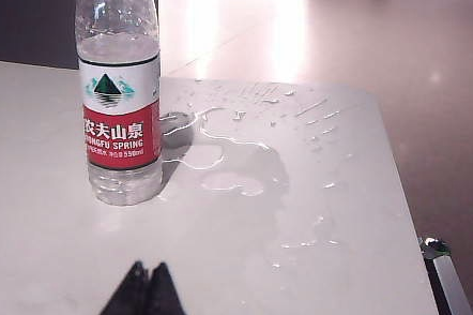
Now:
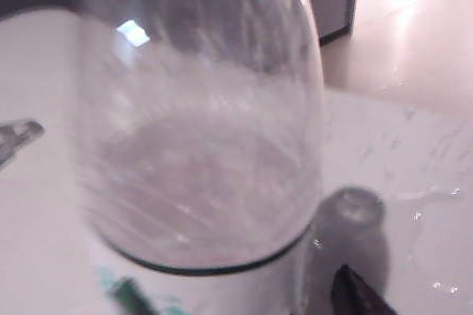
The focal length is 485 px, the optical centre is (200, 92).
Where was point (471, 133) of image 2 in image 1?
[229, 85]
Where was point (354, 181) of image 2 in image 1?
[173, 109]
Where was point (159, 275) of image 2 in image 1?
[115, 68]
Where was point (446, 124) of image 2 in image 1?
[217, 83]
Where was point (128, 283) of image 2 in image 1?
[104, 77]
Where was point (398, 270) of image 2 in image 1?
[198, 134]
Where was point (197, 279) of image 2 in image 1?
[127, 68]
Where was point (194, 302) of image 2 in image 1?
[127, 77]
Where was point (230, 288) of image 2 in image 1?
[137, 71]
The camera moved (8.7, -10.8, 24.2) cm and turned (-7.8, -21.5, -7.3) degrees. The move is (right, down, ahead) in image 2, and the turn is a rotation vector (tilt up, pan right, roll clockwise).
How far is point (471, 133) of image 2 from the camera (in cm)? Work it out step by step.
In image 1: (229, 85)
Lens distortion: small
Corrected for the turn = (229, 85) rotated by (7.8, 21.5, 7.3) degrees = (432, 30)
Parallax in y = 30 - 133 = -103 px
Pixels from centre = 30 - 92 = -62 px
Depth = (focal length * move down - pixels from centre * move ahead) / parallax = (485 * (-10.8) - (-62) * 24.2) / (-103) = (-5238 - (-1500.4)) / (-103) = -3737.6 / (-103) = 36.3 cm
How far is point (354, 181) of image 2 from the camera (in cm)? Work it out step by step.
In image 1: (173, 109)
Lens distortion: small
Corrected for the turn = (173, 109) rotated by (7.8, 21.5, 7.3) degrees = (363, 50)
Parallax in y = 50 - 181 = -131 px
Pixels from centre = 50 - 92 = -42 px
Depth = (focal length * move down - pixels from centre * move ahead) / parallax = (485 * (-10.8) - (-42) * 24.2) / (-131) = (-5238 - (-1016.4)) / (-131) = -4221.6 / (-131) = 32.2 cm
